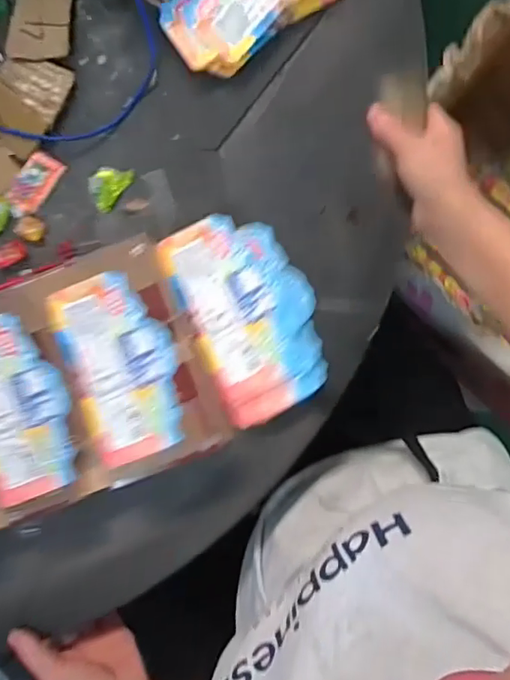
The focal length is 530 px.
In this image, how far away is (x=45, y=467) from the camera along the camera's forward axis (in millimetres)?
421

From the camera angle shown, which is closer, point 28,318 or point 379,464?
point 28,318

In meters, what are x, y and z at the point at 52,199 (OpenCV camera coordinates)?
(-0.185, -0.128, 0.488)

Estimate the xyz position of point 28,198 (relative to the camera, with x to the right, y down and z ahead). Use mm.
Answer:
(-204, -128, 483)

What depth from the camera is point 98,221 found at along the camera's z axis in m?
0.482

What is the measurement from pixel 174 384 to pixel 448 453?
28.4 centimetres

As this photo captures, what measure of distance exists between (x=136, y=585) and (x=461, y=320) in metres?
0.429

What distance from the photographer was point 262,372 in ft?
1.449

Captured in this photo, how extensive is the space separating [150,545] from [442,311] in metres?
0.403

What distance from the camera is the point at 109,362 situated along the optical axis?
0.419m

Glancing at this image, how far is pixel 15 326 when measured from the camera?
1.376 feet

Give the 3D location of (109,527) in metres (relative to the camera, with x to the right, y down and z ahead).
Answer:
(-0.132, 0.170, 0.485)

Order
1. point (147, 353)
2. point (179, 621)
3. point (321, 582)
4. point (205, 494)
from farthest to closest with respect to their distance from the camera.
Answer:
point (179, 621)
point (205, 494)
point (147, 353)
point (321, 582)

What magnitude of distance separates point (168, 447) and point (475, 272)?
28.3 cm

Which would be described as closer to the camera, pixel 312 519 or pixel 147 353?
pixel 147 353

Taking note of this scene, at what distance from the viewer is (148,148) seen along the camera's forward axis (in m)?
0.483

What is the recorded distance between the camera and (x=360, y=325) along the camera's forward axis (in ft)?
1.514

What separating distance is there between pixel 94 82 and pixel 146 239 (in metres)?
0.169

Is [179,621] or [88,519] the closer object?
[88,519]

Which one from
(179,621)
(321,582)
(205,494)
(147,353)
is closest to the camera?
(321,582)

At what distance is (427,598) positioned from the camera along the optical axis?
25.8cm

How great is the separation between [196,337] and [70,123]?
23.1 cm

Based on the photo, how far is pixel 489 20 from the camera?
0.594 m
